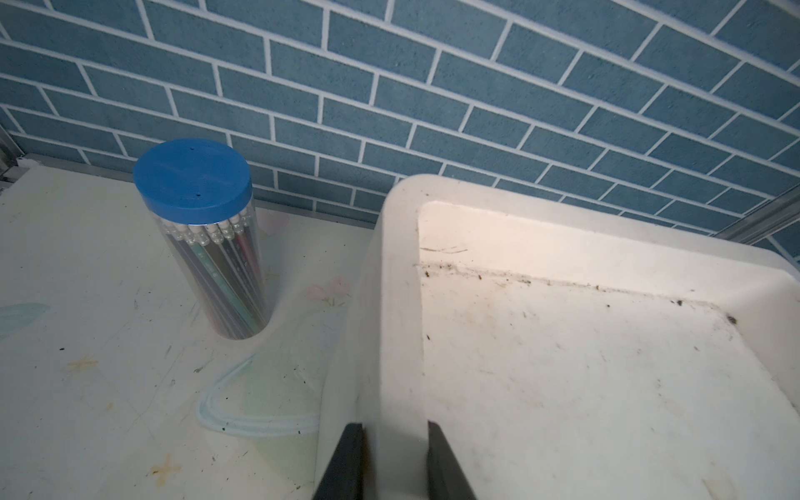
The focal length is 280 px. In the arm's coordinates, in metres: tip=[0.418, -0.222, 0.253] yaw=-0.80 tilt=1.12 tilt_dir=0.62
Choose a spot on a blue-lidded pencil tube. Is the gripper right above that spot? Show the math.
Blue-lidded pencil tube: pixel (190, 174)
Spot straight below the gripper: (391, 426)
Error right in the picture ≈ -0.126 m
Error up in the picture ≈ 0.145 m
Picture right, in the arm's axes = (cos(yaw), sin(yaw)) = (cos(-0.80), sin(-0.80)) = (0.697, -0.717)
Picture up, in the arm's axes = (-sin(yaw), cos(yaw)) = (0.717, 0.697)
Move = error right × picture right + error up × picture up = -0.126 × (0.697, -0.717) + 0.145 × (0.717, 0.697) = (0.016, 0.191) m
New position = tip + move = (0.418, -0.222) + (0.016, 0.191) = (0.434, -0.031) m
Distance to move = √(0.016² + 0.191²) = 0.192 m
Lined up (within 0.02 m)? 0.192 ≥ 0.02, so no
